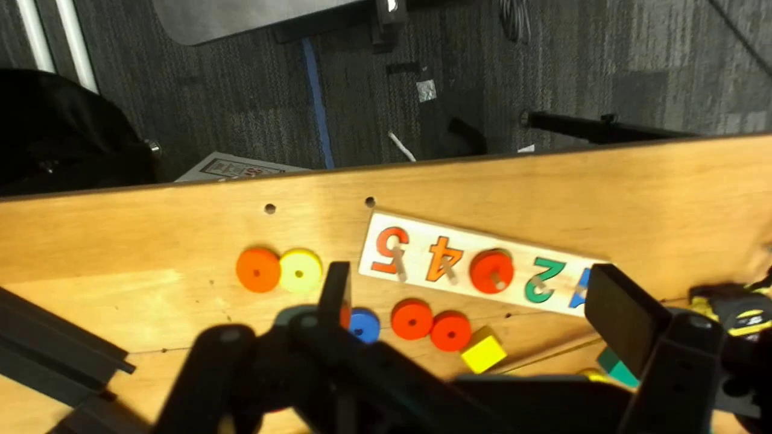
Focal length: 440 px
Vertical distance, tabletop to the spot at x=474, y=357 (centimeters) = 1.5
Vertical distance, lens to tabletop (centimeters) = 34.2
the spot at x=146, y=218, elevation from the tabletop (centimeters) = 0.0
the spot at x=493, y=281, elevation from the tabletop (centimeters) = 2.0
